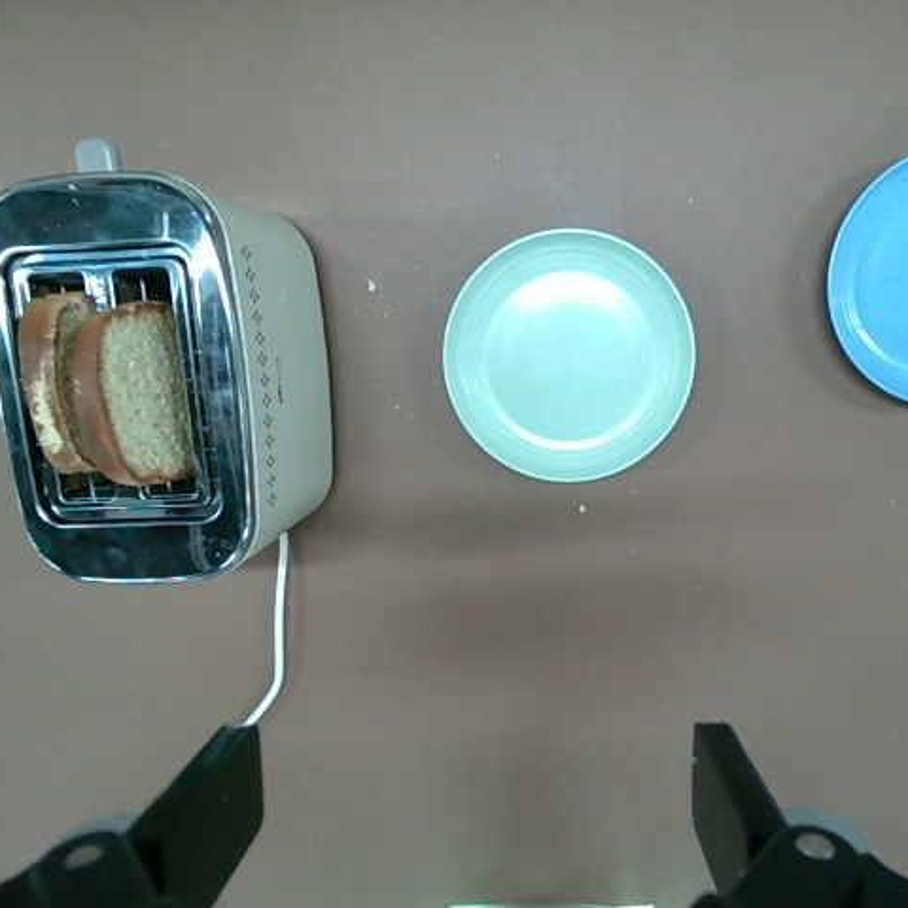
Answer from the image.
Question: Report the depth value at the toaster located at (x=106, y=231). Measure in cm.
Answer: about 42.2 centimeters

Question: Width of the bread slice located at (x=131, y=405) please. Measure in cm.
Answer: about 6.2 centimeters

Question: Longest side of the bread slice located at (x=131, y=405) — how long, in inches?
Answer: about 4.0 inches

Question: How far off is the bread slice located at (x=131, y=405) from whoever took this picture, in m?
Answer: about 0.412 meters

